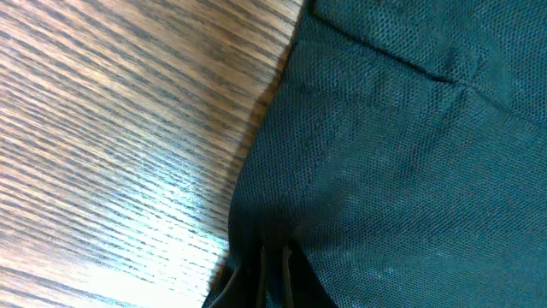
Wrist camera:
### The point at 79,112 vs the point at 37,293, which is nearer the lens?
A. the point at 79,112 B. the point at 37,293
A

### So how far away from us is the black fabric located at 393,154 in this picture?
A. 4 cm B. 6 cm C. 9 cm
C

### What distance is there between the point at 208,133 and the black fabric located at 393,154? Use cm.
6 cm

